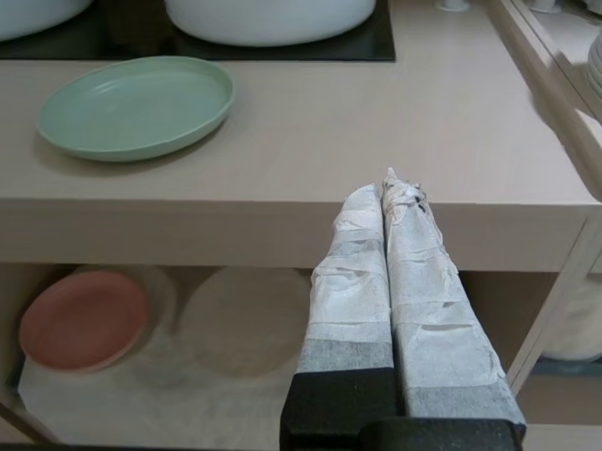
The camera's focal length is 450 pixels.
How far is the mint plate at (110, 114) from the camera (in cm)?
42.5
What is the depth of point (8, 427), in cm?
72.9
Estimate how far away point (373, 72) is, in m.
0.535
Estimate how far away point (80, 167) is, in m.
0.396
